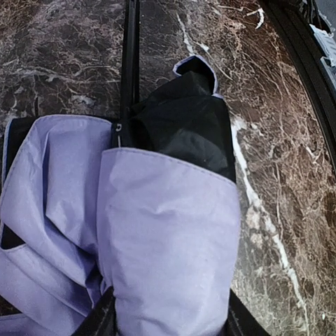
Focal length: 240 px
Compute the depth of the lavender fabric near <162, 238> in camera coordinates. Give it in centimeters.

6.9 cm

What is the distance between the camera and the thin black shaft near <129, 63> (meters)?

0.155 m

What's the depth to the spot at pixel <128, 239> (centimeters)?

7.1 cm

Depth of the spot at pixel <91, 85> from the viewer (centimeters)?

14.6 cm

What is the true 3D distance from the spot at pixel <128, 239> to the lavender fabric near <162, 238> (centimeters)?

1.0 cm

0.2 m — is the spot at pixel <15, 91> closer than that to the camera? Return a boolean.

true

